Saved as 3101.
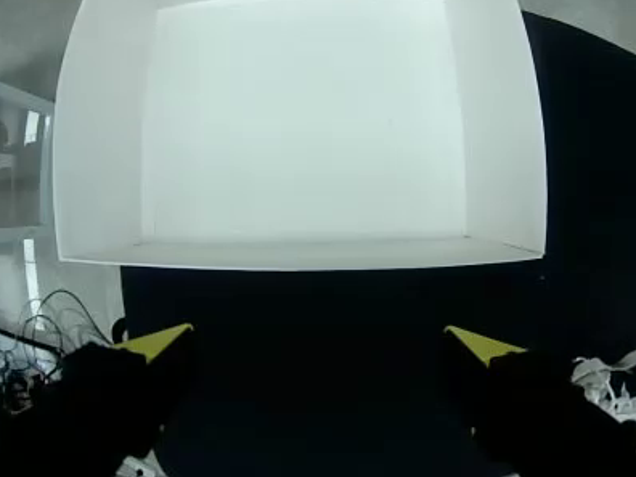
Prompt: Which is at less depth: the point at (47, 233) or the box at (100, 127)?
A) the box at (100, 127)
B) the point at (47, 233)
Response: A

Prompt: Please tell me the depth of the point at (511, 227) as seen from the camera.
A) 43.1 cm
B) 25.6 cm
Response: B

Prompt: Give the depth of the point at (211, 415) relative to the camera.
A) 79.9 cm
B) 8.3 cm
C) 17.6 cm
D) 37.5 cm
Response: D

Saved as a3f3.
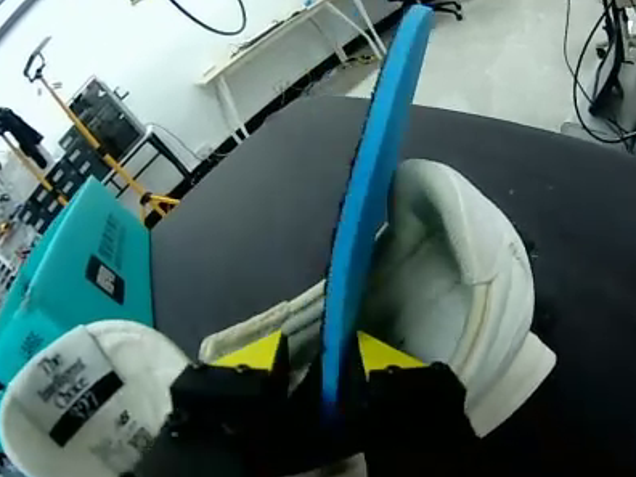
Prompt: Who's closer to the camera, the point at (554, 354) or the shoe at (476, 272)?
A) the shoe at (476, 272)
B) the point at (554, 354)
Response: A

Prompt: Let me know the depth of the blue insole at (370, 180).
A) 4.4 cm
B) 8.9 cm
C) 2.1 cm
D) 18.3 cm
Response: B

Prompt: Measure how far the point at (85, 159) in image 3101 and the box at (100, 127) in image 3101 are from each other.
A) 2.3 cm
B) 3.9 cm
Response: B

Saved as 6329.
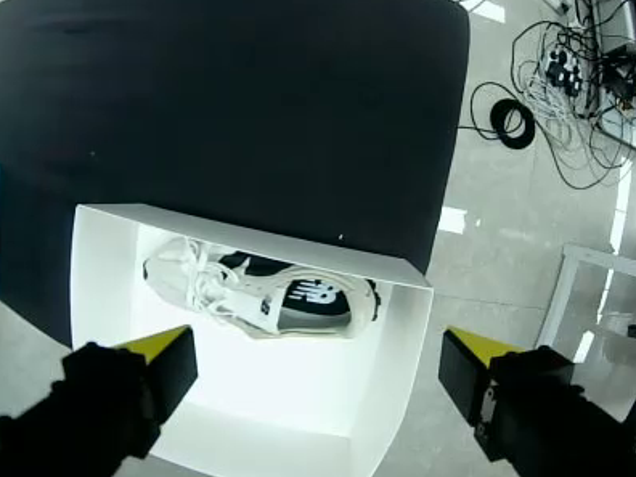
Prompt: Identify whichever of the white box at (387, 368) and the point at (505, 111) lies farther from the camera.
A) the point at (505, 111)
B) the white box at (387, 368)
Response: A

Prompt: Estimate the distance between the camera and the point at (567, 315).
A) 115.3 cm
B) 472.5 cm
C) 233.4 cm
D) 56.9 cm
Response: A

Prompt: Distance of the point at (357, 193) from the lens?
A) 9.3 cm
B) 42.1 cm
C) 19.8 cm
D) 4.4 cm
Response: B

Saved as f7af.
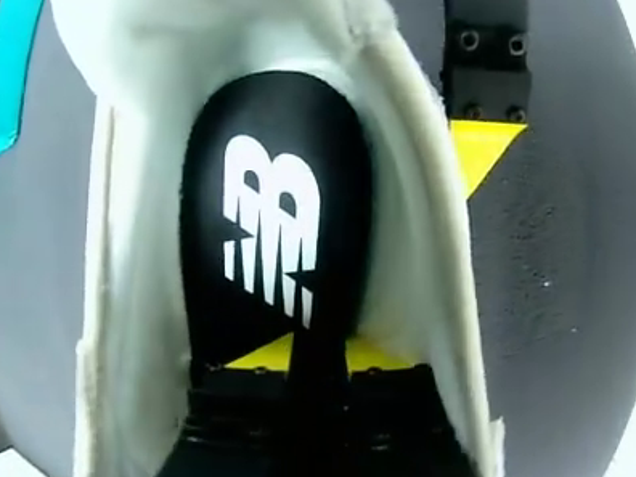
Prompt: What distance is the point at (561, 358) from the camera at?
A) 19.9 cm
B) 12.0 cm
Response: B

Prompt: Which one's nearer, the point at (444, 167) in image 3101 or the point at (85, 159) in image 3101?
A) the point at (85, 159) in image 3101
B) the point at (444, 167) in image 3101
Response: A

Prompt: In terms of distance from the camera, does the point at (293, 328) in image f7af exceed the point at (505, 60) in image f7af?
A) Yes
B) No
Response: A

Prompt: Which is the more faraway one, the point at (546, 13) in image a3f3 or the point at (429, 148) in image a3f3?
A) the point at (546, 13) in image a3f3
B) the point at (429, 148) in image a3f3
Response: A

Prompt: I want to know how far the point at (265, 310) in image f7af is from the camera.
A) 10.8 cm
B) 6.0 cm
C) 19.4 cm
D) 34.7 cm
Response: A

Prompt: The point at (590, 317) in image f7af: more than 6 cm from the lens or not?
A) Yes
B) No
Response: A

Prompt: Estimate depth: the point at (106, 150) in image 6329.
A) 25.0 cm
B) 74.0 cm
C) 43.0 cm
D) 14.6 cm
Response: C

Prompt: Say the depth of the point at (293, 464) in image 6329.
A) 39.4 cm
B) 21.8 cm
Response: A

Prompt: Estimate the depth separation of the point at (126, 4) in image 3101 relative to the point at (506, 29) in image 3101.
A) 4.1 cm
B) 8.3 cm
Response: A

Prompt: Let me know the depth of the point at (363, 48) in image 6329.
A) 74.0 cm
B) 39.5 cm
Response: B

